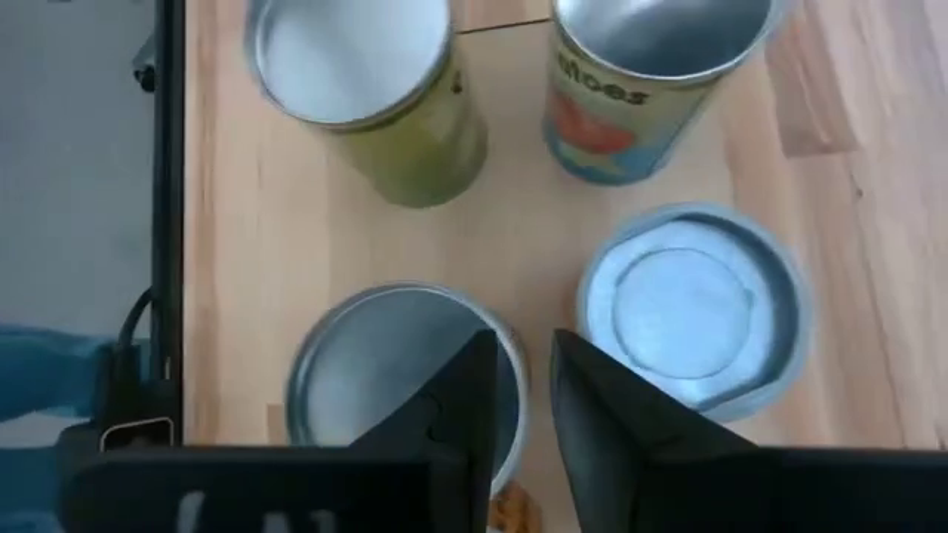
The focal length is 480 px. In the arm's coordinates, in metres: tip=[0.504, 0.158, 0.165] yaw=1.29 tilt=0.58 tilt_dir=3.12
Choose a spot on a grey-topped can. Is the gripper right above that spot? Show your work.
Grey-topped can: at (696, 310)
Where the gripper would land: (548, 360)
Error right in the picture ≈ 0.048 m
Error up in the picture ≈ 0.014 m
Picture right, in the arm's axes = (cos(yaw), sin(yaw)) = (cos(1.29), sin(1.29)) = (0.277, 0.961)
Picture up, in the arm's axes = (-sin(yaw), cos(yaw)) = (-0.961, 0.277)
Move = error right * picture right + error up * picture up = 0.048 * (0.277, 0.961) + 0.014 * (-0.961, 0.277) = (0.000, 0.050) m
Goal = tip + move = (0.504, 0.158) + (0.000, 0.050) = (0.504, 0.208) m
Distance to move = sqrt(0.000^2 + 0.050^2) = 0.050 m
Lined up (within 0.02 m)? 0.050 >= 0.02, so no
